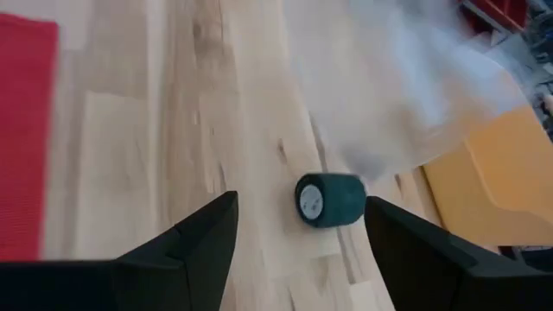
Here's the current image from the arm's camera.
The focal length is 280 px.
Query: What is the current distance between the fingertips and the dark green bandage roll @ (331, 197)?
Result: around 13.1 cm
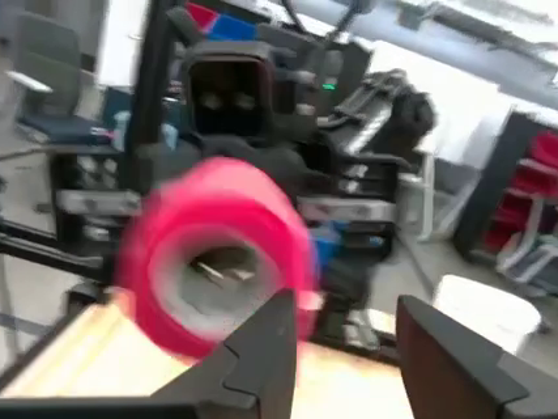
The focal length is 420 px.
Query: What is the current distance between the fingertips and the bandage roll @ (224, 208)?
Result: around 4.1 cm
